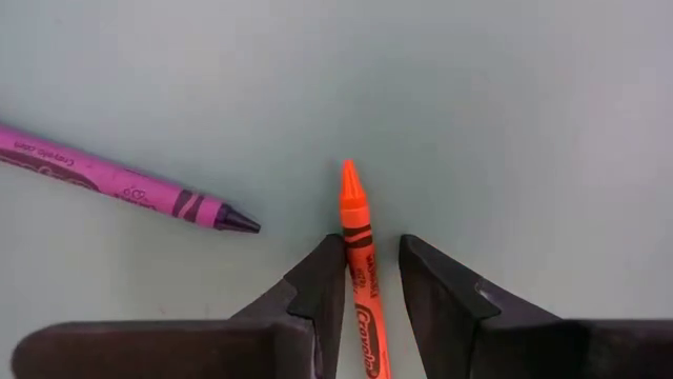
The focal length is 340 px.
Suppose the camera faces due south. Is the orange crayon seen at (358, 247) on the east or west side of the purple crayon seen at (117, 182)? West.
Split the photo with one vertical cut so the purple crayon seen at (117, 182) and the orange crayon seen at (358, 247) land in different parts: is the orange crayon seen at (358, 247) in the left or right part? Right.
